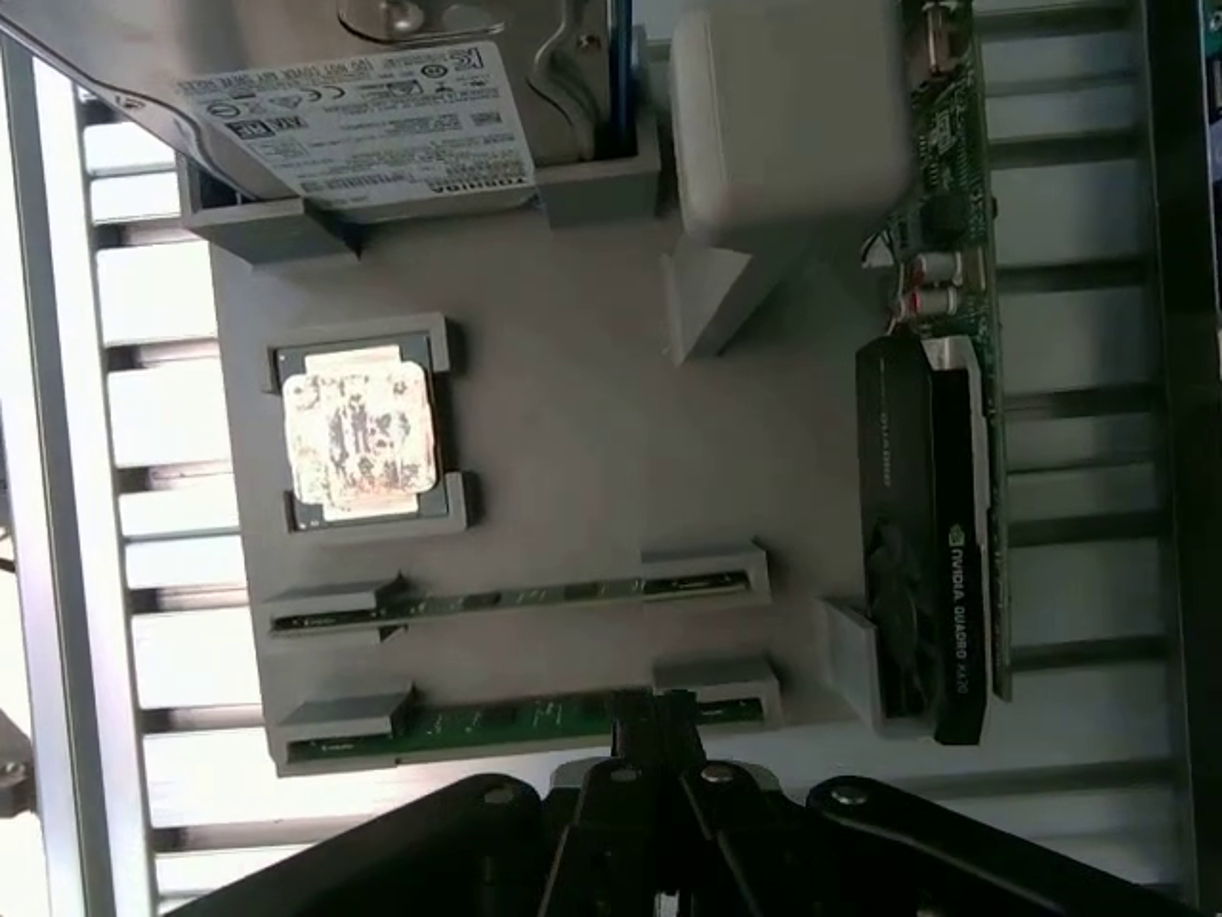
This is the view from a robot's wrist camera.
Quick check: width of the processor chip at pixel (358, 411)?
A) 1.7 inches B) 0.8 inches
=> A)
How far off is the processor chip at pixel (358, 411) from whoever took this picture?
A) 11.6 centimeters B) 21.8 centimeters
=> B)
